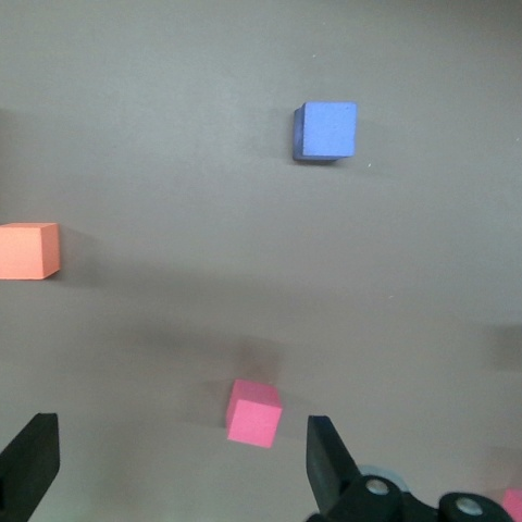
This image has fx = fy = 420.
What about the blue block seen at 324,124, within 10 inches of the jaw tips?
No.

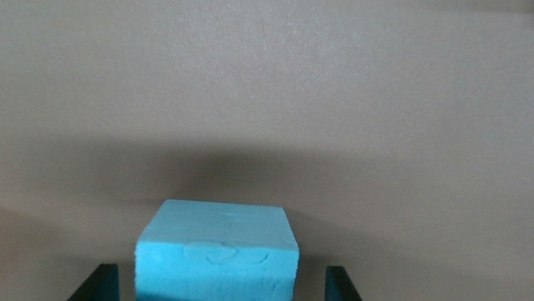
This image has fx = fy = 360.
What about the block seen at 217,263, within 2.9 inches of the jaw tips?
Yes.

